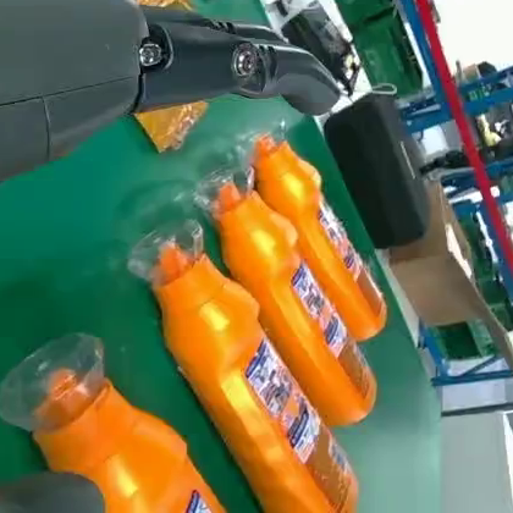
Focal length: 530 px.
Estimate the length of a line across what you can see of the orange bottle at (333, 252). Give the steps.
Real size: about 26.1 cm
Edge pixels: (258, 137), (383, 327)
Size in pixels = sqrt((383 - 258)^2 + (327 - 137)^2) = 227 px
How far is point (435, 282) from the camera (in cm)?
92.7
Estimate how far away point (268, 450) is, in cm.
38.6
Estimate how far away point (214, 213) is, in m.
0.480
